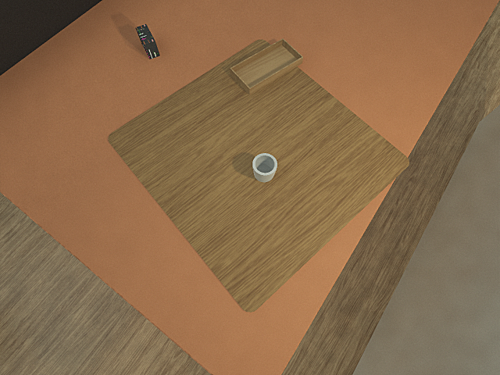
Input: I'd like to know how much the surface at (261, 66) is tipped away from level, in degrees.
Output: 0
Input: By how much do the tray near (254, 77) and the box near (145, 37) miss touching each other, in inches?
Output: 6.8
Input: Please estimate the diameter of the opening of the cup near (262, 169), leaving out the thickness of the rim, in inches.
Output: 1.4
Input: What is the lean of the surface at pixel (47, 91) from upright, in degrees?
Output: 90
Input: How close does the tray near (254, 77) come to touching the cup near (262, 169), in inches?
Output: 6.6
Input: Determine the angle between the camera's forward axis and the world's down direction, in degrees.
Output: 23
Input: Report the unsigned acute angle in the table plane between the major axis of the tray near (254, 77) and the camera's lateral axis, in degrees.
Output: 37
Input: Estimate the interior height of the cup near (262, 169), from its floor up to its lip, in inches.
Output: 1.3
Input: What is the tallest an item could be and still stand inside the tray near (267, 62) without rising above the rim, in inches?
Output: 0.7
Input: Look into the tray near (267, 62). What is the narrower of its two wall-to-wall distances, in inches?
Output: 2.7
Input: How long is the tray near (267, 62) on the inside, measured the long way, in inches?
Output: 5.7
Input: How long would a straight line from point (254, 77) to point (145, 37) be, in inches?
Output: 10.0
